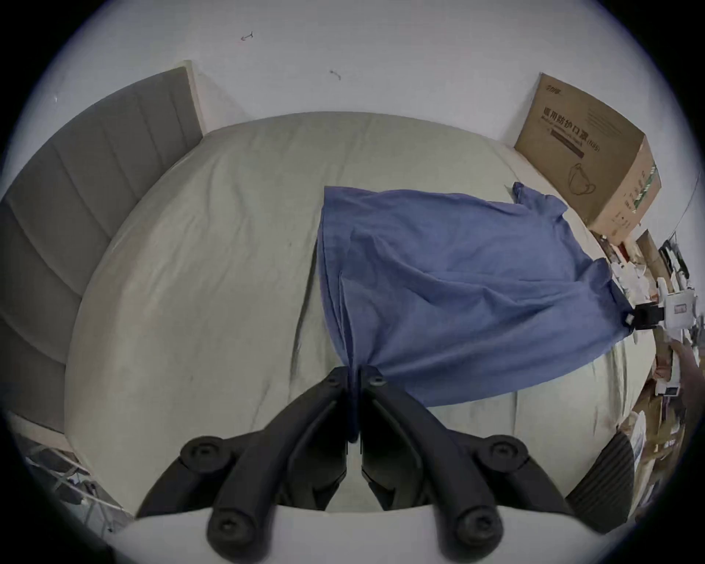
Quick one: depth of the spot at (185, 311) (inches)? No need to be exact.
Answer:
8 in.
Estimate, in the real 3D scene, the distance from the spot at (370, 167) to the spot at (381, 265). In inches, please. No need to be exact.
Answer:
10 in.
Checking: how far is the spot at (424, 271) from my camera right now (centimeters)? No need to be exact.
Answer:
24 cm.
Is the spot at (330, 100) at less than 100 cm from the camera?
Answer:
Yes.
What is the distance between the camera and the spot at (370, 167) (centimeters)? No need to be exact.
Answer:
38 cm.
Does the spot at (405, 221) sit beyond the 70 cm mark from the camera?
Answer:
No.
